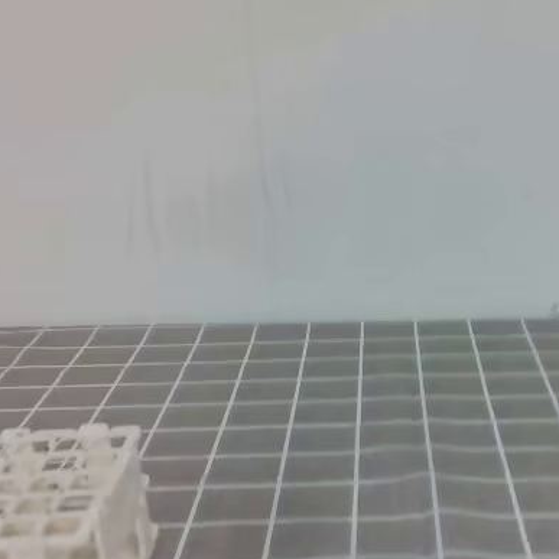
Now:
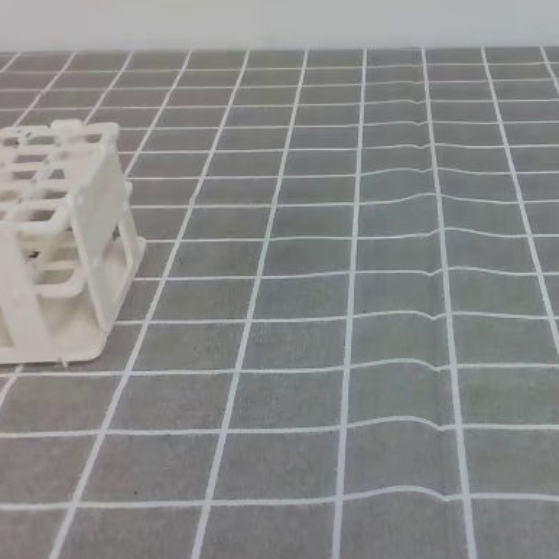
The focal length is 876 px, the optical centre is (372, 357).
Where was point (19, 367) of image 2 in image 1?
out of view
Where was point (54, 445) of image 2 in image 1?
out of view
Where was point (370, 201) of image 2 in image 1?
[368, 481]
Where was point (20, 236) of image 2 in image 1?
[49, 550]
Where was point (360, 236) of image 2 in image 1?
[359, 518]
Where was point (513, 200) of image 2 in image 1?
[502, 478]
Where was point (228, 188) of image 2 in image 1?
[236, 468]
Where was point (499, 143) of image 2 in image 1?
[487, 420]
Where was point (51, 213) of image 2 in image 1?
[76, 523]
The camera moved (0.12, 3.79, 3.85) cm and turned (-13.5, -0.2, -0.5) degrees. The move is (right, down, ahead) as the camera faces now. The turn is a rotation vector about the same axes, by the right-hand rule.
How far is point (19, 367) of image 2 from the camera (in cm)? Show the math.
Same point in image 1: out of view, so can't triangulate
Estimated depth ≈ 38.6 cm
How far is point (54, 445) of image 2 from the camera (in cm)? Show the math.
Same point in image 1: out of view, so can't triangulate
Estimated depth ≈ 34.5 cm
